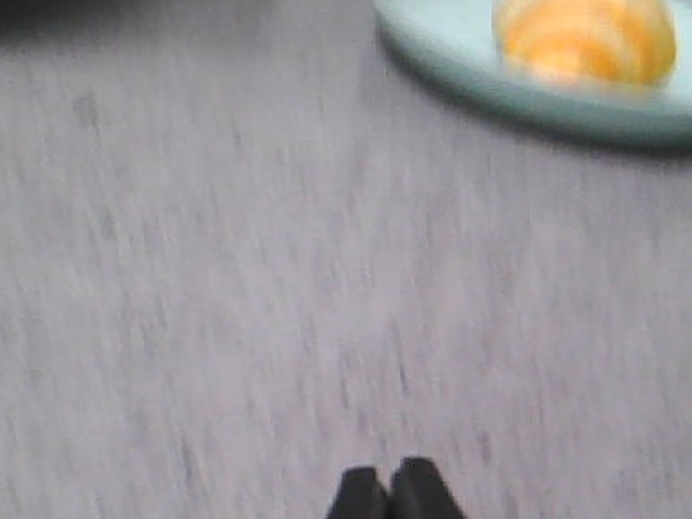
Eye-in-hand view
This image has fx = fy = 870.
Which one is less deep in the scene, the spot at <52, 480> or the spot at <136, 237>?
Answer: spot at <52, 480>
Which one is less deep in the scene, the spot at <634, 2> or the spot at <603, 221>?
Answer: spot at <603, 221>
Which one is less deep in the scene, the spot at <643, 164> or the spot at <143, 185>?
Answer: spot at <143, 185>
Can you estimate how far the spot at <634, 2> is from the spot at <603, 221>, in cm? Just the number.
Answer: 12.0
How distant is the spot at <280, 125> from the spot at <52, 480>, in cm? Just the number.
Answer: 19.1
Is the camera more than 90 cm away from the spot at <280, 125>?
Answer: no
